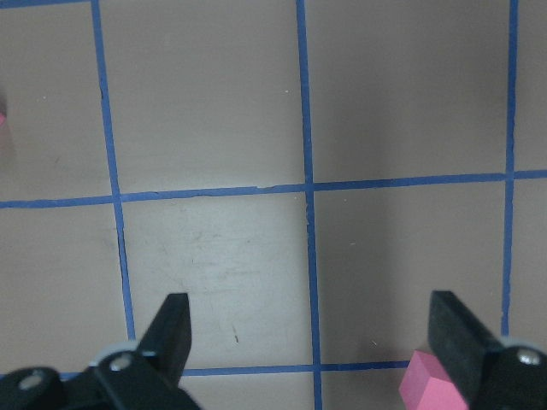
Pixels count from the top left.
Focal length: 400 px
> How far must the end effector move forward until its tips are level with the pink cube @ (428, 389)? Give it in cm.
25.3
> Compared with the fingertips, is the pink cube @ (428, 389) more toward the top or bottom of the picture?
bottom
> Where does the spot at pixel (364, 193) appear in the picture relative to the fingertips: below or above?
above
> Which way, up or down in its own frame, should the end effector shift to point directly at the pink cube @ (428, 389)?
down
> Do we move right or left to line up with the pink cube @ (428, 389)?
right
